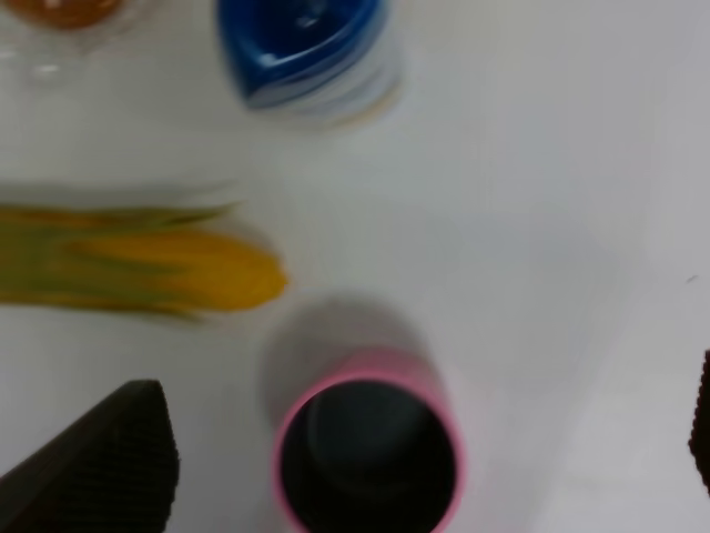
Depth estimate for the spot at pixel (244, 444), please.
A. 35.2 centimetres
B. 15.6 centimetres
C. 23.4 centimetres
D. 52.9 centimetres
A

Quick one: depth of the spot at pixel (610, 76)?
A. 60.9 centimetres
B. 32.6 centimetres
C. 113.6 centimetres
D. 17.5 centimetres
B

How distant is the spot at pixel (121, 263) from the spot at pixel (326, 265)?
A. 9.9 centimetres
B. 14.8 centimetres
A

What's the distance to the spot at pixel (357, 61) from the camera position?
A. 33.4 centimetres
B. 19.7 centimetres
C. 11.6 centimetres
A

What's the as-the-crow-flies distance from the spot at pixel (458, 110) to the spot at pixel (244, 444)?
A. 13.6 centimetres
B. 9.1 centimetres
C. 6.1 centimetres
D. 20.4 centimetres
D

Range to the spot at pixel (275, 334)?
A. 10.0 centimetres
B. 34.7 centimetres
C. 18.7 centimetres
B

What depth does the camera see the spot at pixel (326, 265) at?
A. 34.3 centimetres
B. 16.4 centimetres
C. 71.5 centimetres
A

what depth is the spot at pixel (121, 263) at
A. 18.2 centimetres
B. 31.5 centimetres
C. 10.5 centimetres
B

